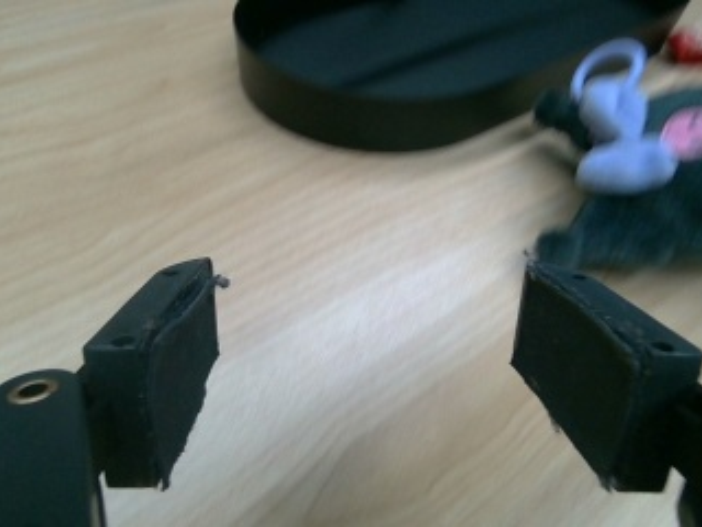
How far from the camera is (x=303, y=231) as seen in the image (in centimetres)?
19.0

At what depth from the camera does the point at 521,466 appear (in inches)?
5.49

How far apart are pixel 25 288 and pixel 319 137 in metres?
0.14

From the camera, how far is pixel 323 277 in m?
0.18

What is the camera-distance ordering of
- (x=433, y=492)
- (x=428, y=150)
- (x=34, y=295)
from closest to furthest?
(x=433, y=492), (x=34, y=295), (x=428, y=150)

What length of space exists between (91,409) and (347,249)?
0.13 metres

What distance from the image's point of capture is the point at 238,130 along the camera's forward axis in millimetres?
228

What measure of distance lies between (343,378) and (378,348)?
0.054 ft

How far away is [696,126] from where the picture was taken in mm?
174

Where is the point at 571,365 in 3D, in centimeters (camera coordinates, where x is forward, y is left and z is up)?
(8.4, -3.8, -1.8)

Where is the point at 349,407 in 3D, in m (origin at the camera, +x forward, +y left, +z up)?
(0.147, 0.001, -0.044)

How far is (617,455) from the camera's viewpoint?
0.242ft

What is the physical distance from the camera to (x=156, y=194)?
0.20 meters

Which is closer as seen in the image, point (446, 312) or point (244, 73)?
point (446, 312)

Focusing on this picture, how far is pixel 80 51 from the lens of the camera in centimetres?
26.6

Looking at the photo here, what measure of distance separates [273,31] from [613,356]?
0.27 meters

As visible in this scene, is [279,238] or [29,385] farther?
[279,238]
